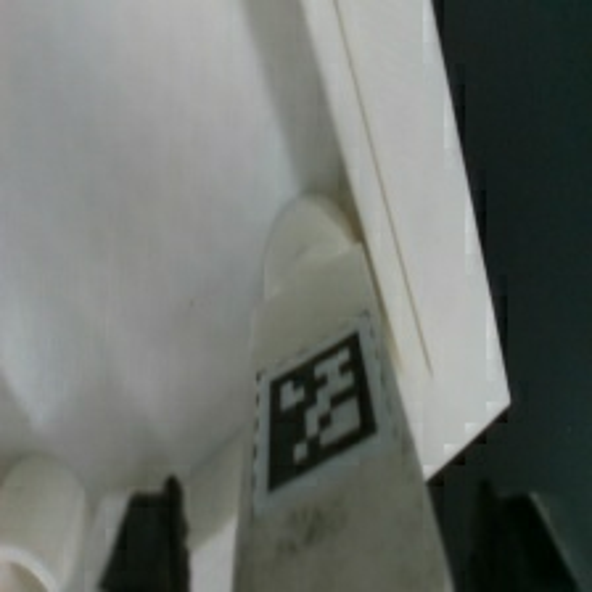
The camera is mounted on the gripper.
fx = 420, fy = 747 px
The range from the camera to the surface at x=548, y=101 is 6 in.
The range from the camera to the surface at x=458, y=144 is 4 in.
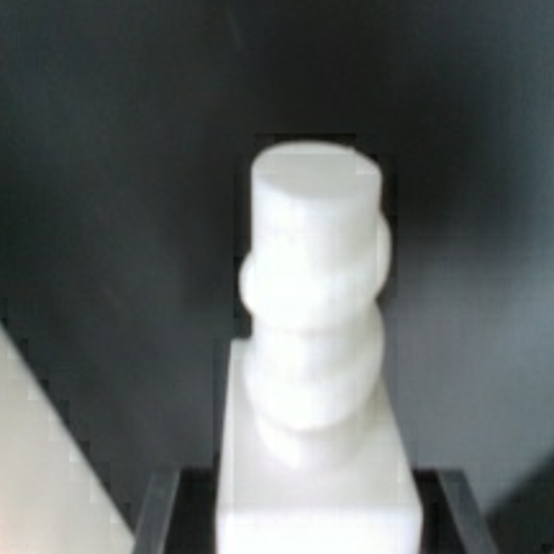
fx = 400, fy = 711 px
The range from the camera to the surface at x=47, y=142 is 4 in.
The range from the camera to the surface at x=19, y=439 is 4 in.
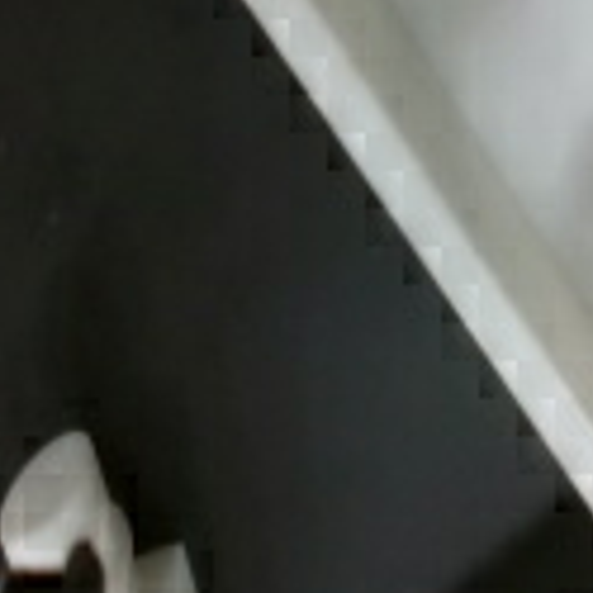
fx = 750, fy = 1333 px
The range from the camera to the surface at x=272, y=163 is 6 in.
The range from the camera to the surface at x=495, y=519 is 6 in.
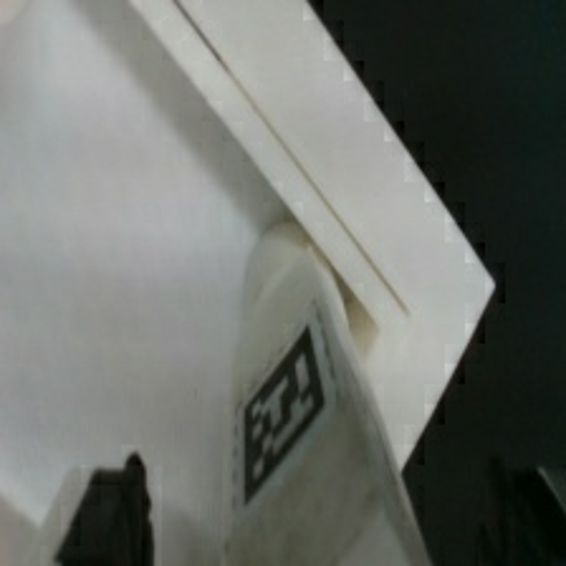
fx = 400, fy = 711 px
The range from the camera to the surface at x=261, y=418 is 4 in.
The range from the camera to the surface at x=435, y=352 is 5 in.
